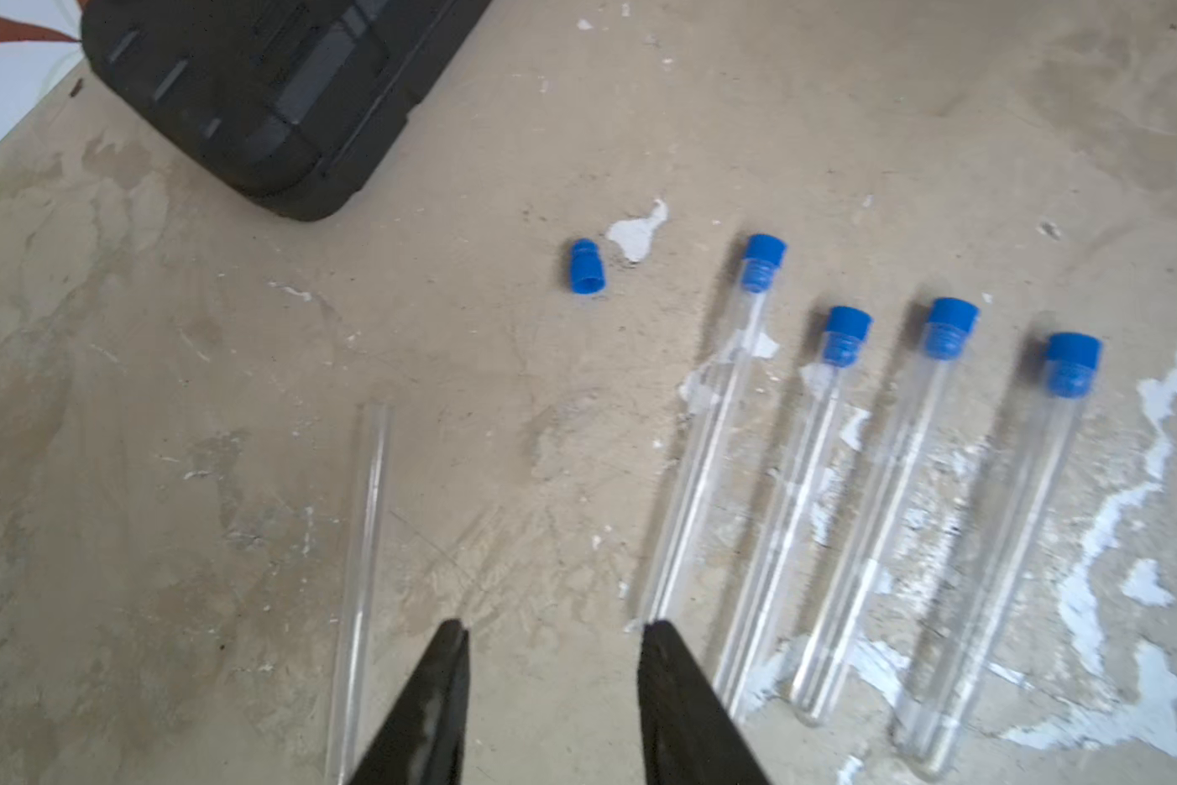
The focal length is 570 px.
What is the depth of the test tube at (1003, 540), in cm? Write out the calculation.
True span ≈ 16.4 cm
Edge pixels: (913, 768), (1085, 335)
Span in the image = √((1085 - 913)² + (768 - 335)²) = 466 px
Depth = focal length × true span / span in the image = 570 × 16.4 / 466 = 20.1 cm
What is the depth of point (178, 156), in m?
0.32
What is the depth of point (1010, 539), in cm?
21.4
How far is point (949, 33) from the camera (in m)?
0.26
